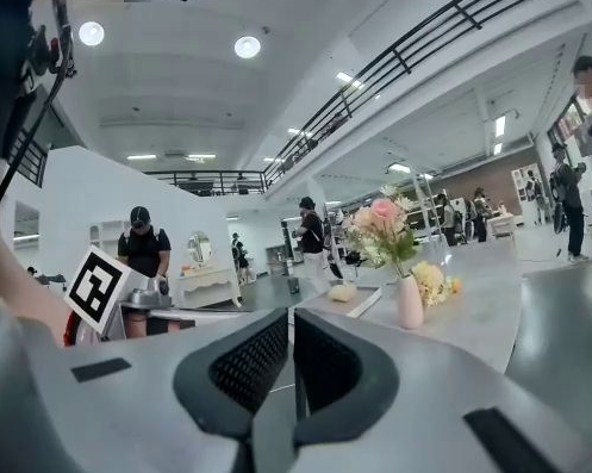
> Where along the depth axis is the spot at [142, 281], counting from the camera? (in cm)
Its depth is about 16.3 centimetres.
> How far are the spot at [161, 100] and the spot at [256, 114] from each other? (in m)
Looks like 2.662 metres.
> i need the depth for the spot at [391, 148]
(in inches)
Its depth is about 119.8 inches.
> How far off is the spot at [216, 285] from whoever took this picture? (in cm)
Approximately 306.2 centimetres.
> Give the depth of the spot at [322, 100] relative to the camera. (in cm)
It's about 383.5 centimetres away.
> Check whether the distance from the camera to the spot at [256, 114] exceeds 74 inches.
yes
